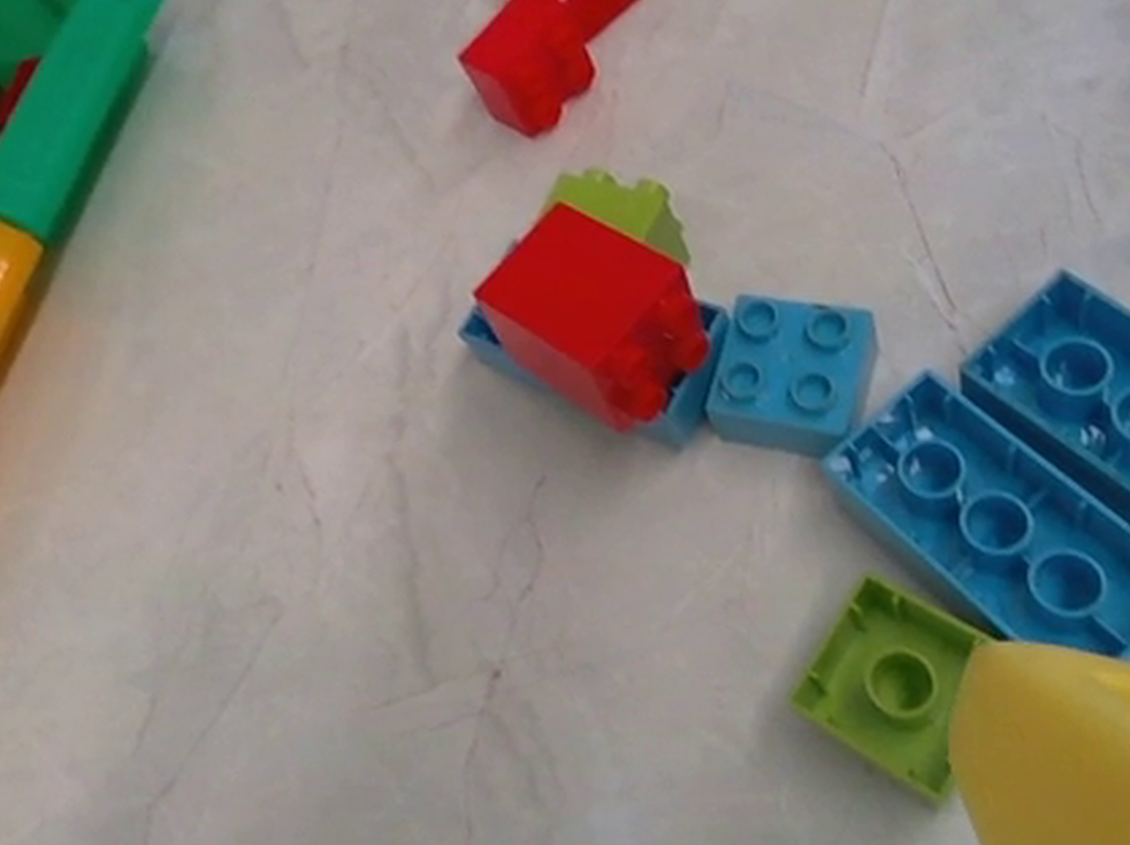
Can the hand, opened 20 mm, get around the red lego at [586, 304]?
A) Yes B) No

B

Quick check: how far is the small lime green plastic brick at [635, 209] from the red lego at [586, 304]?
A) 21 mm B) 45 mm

B

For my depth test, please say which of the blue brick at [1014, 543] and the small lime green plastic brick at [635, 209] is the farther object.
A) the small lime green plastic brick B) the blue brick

A

